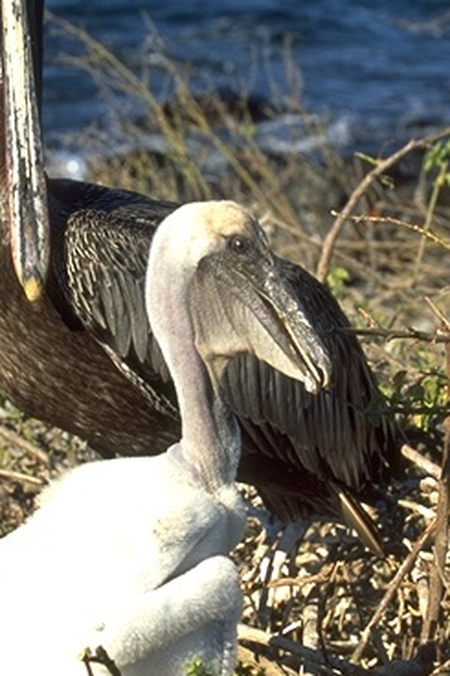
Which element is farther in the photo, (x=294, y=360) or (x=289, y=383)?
(x=289, y=383)

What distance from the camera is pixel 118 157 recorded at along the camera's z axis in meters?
10.1

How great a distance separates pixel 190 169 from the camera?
7.97 m

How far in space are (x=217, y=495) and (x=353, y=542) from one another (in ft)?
2.95

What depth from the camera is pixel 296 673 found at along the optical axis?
4.45 metres

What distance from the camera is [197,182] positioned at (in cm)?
826

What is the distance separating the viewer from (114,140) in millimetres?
11790

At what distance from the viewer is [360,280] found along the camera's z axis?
8.75 metres

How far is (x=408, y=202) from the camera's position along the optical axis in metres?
9.95

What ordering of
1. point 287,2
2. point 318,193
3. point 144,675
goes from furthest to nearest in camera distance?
point 287,2 > point 318,193 > point 144,675

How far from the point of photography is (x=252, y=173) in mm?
9977

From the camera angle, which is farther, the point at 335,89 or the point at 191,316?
the point at 335,89

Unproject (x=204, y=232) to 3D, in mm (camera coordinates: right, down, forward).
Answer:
(-42, -222, 4159)

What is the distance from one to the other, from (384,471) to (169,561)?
1.18 meters

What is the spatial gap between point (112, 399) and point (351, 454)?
0.63m

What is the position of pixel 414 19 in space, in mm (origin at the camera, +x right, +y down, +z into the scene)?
(1585, -2666, 16523)

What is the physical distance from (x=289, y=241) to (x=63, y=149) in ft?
16.2

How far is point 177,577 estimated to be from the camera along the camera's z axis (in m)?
4.13

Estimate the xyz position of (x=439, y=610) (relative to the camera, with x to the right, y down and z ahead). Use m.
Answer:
(0.49, 0.62, 4.55)

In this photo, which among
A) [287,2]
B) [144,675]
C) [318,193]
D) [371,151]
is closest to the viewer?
[144,675]

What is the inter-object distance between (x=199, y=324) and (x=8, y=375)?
32.1 inches

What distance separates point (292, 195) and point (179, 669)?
588cm

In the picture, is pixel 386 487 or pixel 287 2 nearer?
pixel 386 487
